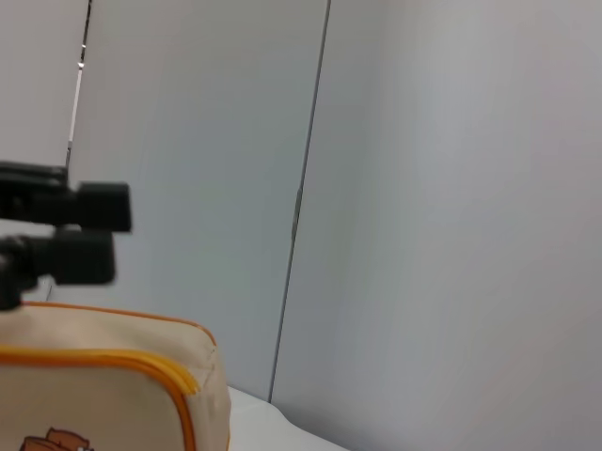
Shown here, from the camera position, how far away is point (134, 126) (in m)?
0.727

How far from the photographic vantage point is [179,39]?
677 millimetres

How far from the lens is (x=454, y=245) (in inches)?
18.26

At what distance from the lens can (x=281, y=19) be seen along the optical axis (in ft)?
1.909

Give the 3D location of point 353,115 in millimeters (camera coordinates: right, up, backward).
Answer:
(42, 104, -528)

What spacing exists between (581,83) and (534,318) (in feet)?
0.567

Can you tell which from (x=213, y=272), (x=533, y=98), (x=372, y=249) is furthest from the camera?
(x=213, y=272)

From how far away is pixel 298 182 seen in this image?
1.851 ft

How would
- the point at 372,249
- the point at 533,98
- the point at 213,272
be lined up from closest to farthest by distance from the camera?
the point at 533,98 → the point at 372,249 → the point at 213,272

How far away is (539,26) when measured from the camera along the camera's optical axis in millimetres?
430

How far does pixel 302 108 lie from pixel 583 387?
344 mm

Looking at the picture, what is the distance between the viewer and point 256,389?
59.2 centimetres

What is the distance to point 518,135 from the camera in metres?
0.436

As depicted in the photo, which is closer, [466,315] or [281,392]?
[466,315]

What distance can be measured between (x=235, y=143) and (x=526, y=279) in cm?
33.4

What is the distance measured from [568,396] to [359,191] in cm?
23.4

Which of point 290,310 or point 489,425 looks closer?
point 489,425

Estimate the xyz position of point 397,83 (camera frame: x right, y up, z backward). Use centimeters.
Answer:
(7.9, 12.6, -50.2)

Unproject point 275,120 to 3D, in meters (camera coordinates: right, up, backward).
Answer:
(-0.033, 0.109, -0.584)

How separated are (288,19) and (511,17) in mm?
226

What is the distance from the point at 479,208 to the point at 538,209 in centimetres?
4.5

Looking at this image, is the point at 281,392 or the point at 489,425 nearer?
the point at 489,425

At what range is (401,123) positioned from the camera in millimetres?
498
